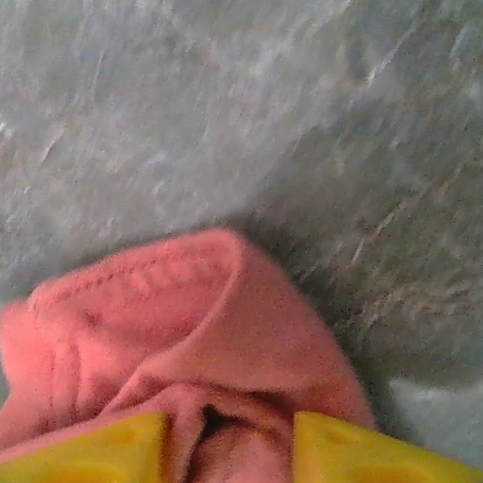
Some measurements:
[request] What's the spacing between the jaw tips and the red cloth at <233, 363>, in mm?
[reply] About 15 mm.
